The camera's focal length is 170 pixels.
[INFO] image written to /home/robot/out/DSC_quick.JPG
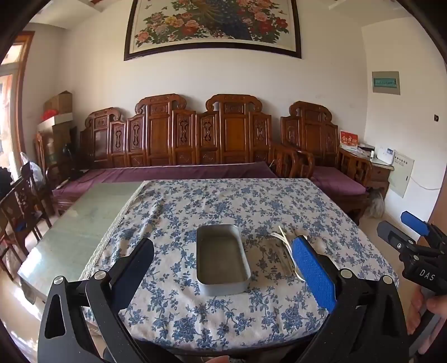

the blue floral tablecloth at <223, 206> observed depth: 70 centimetres
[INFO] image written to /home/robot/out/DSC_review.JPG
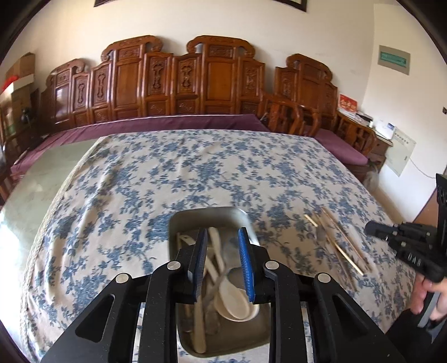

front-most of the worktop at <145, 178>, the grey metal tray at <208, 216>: the grey metal tray
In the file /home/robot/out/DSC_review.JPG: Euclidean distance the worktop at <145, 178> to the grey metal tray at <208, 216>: 21 centimetres
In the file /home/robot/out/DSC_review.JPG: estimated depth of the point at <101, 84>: 90 centimetres
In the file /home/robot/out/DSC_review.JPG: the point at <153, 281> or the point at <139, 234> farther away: the point at <139, 234>
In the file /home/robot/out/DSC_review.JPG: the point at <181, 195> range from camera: 36 centimetres
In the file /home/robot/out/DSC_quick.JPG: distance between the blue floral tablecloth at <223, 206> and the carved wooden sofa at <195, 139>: 99 centimetres
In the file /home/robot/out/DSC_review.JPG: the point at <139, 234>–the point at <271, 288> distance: 27 centimetres
